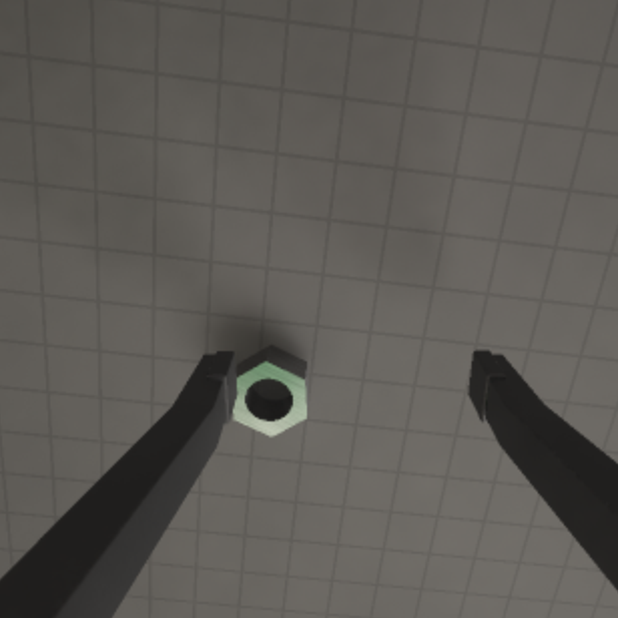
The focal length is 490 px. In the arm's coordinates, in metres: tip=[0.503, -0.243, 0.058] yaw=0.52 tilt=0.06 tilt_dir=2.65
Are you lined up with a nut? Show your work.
Nut: pixel (263, 408)
Spot straight below the gripper: (351, 335)
Offset right in the picture ≈ -0.032 m
Offset up in the picture ≈ -0.026 m
Picture right, in the arm's axes = (cos(yaw), sin(yaw)) = (cos(0.52), sin(0.52)) = (0.868, 0.497)
Picture up, in the arm's axes = (-sin(yaw), cos(yaw)) = (-0.497, 0.868)
Move = offset right × picture right + offset up × picture up = -0.032 × (0.868, 0.497) + (-0.026) × (-0.497, 0.868) = (-0.015, -0.038) m
Target = tip + move = (0.503, -0.243) + (-0.015, -0.038) = (0.488, -0.281) m
Length of the move = √((-0.015)² + (-0.038)²) = 0.041 m
Lined up (within 0.02 m)? 0.041 ≥ 0.02, so no
